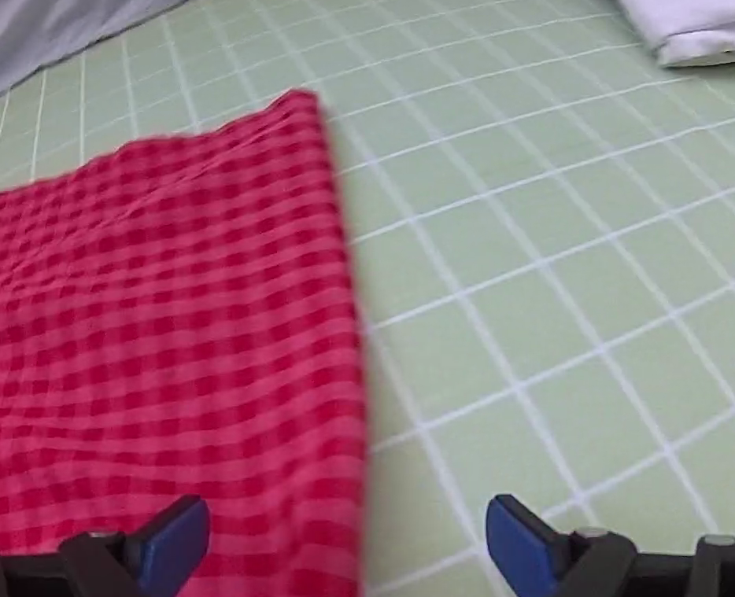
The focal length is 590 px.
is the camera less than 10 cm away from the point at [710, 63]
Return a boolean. false
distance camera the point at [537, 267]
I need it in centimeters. I'd estimate 23.8 cm.
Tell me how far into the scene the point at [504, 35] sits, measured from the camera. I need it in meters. Its depth is about 0.363 m.
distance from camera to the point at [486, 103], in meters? The point at [486, 103] sits about 0.312 m away.
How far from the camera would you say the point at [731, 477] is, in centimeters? Somewhere near 17.2 cm.
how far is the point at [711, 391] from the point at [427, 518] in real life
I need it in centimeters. approx 11.8 cm
